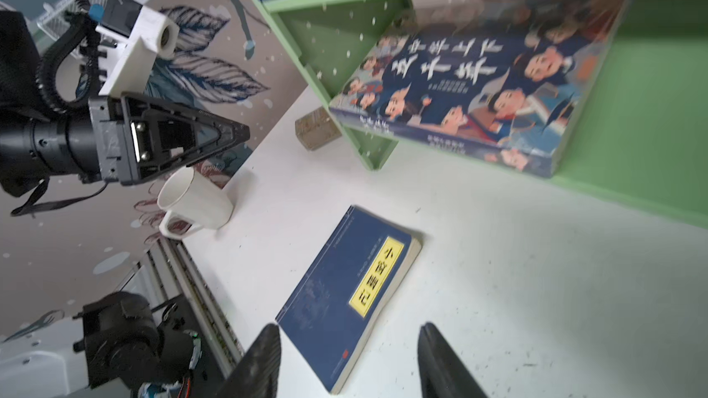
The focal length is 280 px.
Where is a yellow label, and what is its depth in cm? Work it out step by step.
Location: (365, 293)
Endpoints: (356, 310), (396, 240)
Size in the image = √((396 - 356)² + (310 - 240)²) = 81 px
Actual size ≈ 9.3 cm
Distance from the camera = focal length · actual size / size in the image = 280 · 9.3 / 81 = 32.1 cm
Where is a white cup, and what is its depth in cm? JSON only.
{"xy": [193, 199], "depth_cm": 49.3}
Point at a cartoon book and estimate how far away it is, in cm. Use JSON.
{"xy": [477, 84], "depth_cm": 25.2}
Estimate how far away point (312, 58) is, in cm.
32.3
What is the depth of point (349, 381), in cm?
31.3
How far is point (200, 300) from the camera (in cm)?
48.9
